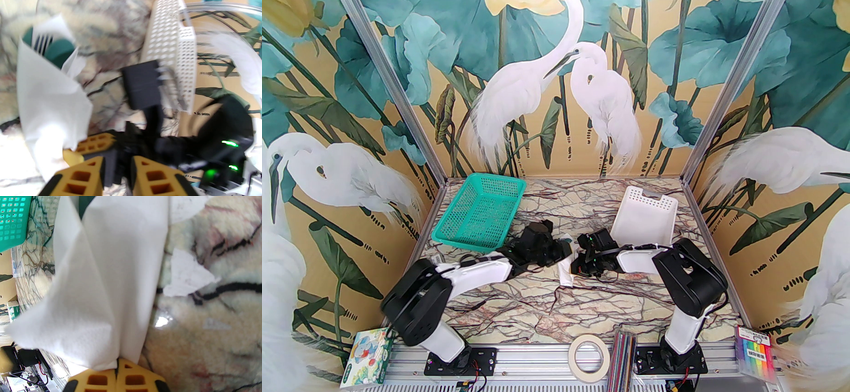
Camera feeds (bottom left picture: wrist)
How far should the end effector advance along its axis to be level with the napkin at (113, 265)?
0.6 cm

